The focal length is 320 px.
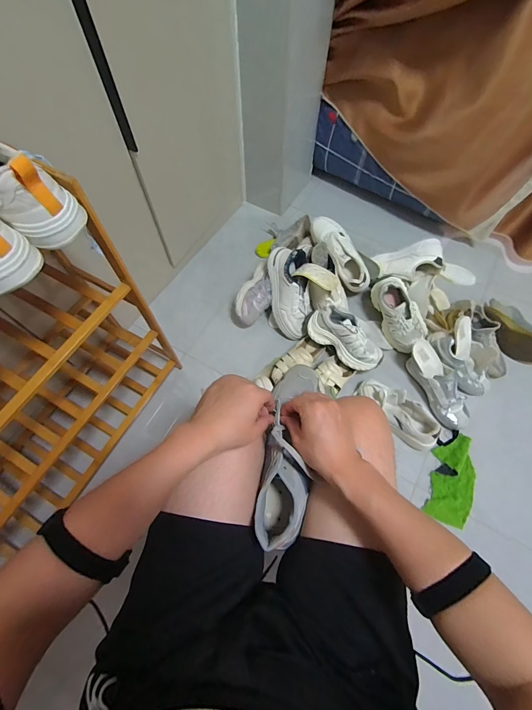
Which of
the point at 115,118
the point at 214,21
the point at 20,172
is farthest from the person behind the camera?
the point at 214,21

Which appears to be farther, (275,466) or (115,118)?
(115,118)

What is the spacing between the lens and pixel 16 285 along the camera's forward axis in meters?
0.414

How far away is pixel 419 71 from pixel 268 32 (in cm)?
45.0

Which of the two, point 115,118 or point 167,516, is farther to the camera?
point 115,118

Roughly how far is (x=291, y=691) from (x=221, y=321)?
0.965 metres

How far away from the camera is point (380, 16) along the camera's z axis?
91.6 cm

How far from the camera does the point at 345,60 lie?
1075 mm

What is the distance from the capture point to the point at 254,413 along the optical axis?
42.6 centimetres

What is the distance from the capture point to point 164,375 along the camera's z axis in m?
1.008

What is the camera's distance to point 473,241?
1.312 m

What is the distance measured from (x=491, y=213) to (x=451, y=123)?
392 millimetres

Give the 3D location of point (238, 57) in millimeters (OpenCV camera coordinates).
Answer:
(-84, -908, 985)

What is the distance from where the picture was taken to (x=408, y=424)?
2.998ft

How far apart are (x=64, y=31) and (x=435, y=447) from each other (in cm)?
129.6

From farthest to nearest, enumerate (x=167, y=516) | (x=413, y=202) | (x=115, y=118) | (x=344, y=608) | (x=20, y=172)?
(x=413, y=202), (x=115, y=118), (x=167, y=516), (x=344, y=608), (x=20, y=172)

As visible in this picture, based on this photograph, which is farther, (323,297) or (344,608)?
(323,297)

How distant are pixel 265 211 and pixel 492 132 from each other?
0.784m

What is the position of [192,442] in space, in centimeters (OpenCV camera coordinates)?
(-8.7, 10.4, 38.2)

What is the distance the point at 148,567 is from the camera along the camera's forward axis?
0.460 meters

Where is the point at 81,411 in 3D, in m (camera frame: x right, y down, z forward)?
(-0.446, 0.135, 0.778)

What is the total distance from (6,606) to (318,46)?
147.4 centimetres

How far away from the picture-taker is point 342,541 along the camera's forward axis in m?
0.435
